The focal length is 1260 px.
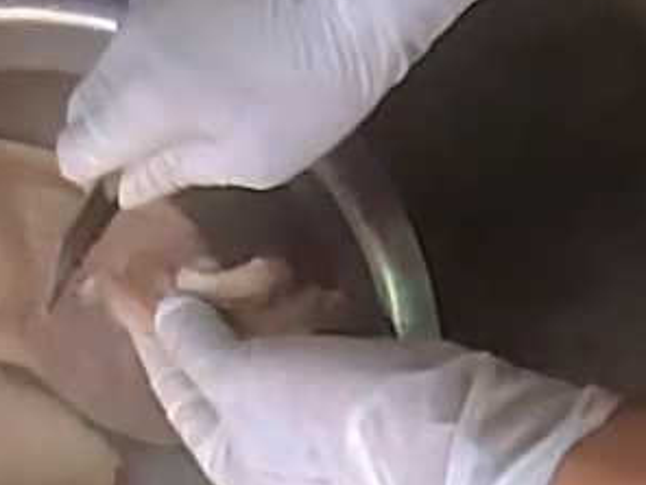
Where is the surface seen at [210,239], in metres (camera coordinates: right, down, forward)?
(-0.048, -0.001, 0.539)

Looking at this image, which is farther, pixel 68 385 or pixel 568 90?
pixel 568 90

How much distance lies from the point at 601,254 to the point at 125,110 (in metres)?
0.30

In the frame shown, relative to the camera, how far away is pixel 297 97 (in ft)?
1.37

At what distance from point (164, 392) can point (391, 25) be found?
15.6cm

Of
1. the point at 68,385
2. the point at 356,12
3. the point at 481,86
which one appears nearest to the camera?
the point at 356,12

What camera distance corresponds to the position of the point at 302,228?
54.4 cm

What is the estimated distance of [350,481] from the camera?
1.302ft

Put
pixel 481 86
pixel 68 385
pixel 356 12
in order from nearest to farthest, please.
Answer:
pixel 356 12, pixel 68 385, pixel 481 86

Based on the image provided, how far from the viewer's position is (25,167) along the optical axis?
1.890 ft

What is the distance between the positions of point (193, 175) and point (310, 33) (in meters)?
0.07

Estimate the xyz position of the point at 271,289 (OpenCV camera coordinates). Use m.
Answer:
(-0.019, 0.017, 0.458)

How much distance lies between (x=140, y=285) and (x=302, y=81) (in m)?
0.11

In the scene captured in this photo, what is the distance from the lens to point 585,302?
0.62 m

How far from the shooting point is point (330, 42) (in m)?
0.41

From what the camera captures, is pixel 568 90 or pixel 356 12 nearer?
pixel 356 12

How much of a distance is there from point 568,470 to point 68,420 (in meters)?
0.26

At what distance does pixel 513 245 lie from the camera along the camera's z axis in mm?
622

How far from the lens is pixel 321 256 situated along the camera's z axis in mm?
546

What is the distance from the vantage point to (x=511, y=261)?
0.62 meters

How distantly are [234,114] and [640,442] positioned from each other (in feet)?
0.54

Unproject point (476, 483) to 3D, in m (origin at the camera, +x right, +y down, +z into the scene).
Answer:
(0.044, 0.069, 0.366)
